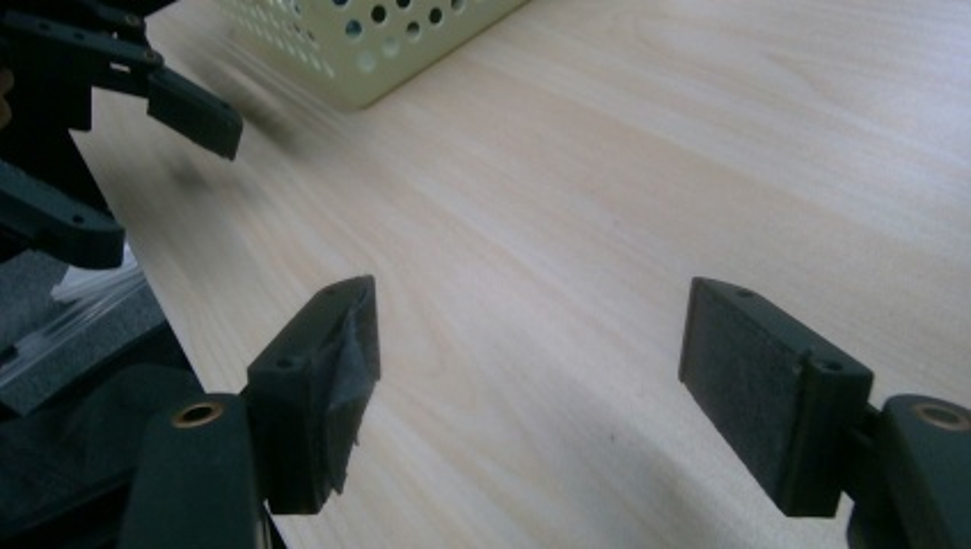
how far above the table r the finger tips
44 millimeters

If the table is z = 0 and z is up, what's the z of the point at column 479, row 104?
0 millimeters

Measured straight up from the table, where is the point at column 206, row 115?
36 millimeters

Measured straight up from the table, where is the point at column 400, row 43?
21 millimeters

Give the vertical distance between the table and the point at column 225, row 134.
27 millimeters

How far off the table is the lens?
138 millimeters

